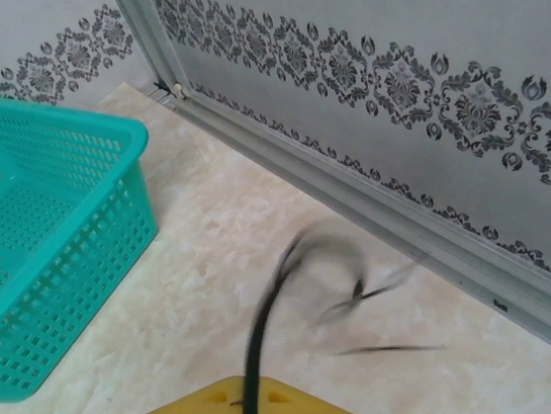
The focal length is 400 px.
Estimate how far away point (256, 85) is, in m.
0.462
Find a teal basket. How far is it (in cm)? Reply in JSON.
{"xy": [38, 218], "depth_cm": 46.5}
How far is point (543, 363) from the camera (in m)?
0.229
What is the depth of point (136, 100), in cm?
56.1
